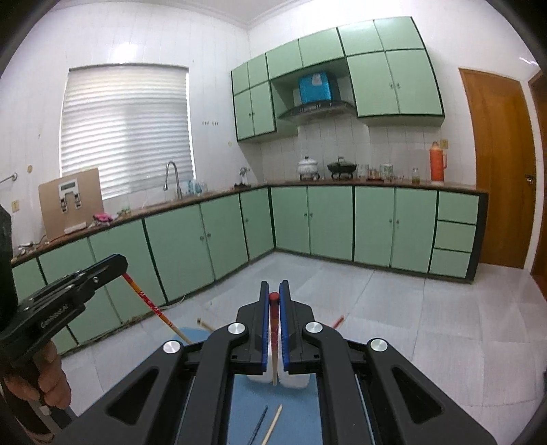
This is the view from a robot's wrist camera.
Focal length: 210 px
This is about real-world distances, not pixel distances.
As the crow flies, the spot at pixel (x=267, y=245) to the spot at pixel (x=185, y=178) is 117 centimetres.
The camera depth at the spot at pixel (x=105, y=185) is 139 centimetres.
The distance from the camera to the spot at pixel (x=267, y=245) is 237 centimetres.
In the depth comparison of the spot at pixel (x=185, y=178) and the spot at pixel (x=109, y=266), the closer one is the spot at pixel (x=109, y=266).
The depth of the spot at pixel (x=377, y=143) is 188 centimetres.
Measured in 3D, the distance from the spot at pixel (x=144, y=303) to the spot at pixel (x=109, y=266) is 154 centimetres.
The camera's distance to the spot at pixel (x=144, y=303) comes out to 132 centimetres.
